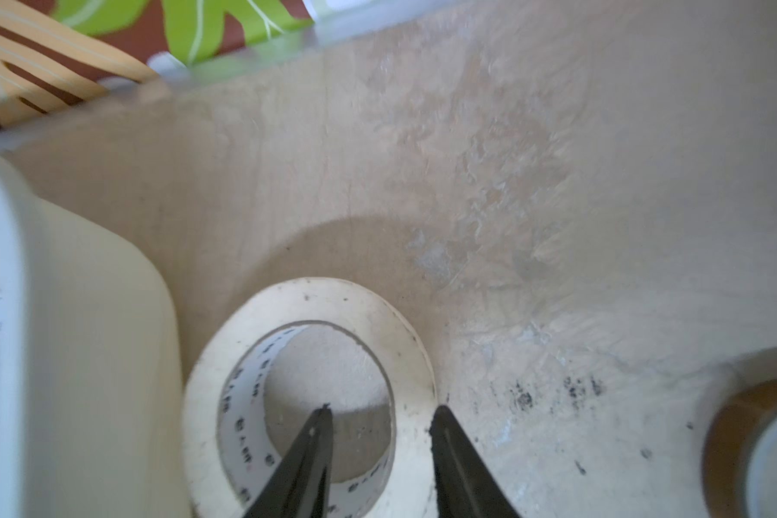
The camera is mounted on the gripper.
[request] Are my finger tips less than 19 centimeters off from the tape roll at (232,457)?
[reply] yes
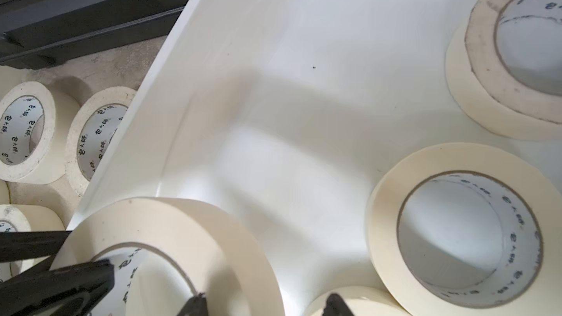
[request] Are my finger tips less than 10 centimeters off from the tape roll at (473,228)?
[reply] no
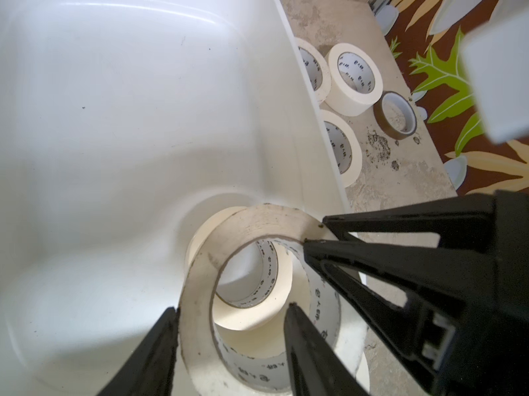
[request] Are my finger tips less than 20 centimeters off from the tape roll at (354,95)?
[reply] no
